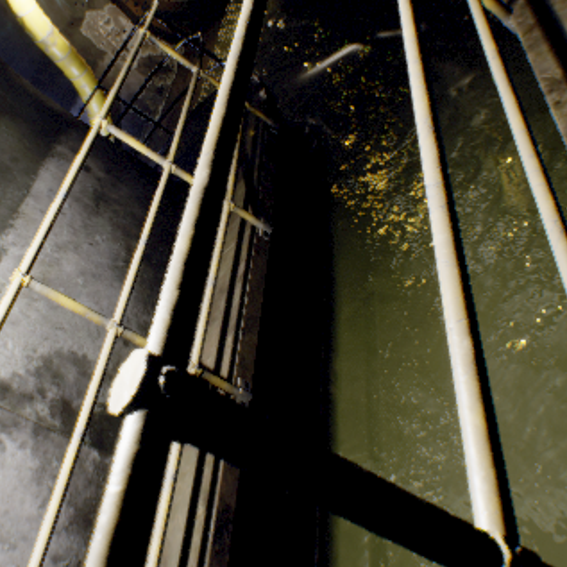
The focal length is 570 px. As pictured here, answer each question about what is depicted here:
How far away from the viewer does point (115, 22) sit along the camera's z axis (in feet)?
39.7

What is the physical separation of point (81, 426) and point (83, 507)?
5.13ft

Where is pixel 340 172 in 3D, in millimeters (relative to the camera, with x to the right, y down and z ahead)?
(462, -1004, 5200)

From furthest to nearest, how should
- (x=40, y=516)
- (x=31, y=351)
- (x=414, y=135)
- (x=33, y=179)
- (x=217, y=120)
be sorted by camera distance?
(x=414, y=135) > (x=33, y=179) > (x=31, y=351) > (x=40, y=516) > (x=217, y=120)

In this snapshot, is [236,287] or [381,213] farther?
[381,213]

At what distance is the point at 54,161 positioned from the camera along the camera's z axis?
4.72m

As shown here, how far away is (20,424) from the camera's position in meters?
3.50

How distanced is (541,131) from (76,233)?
11.0ft

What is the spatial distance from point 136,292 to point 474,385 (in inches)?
158

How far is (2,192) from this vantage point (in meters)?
4.15

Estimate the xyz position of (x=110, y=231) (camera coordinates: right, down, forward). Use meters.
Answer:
(-1.53, -0.46, 4.78)

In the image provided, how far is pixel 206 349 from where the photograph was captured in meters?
3.49

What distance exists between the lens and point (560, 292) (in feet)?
10.1

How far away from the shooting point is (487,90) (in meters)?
4.34

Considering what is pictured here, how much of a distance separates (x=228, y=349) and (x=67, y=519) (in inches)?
59.2

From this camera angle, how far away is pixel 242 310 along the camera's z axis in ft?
11.1

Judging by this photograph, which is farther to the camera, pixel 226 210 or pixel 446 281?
pixel 226 210

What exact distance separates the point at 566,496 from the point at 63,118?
4778 mm

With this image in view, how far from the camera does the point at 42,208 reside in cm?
436

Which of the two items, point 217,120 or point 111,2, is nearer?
point 217,120

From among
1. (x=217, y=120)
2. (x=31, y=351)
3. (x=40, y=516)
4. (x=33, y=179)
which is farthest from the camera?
(x=33, y=179)

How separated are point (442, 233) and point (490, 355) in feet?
7.39

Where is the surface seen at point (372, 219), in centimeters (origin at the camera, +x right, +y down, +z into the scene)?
(66, -53, 468)
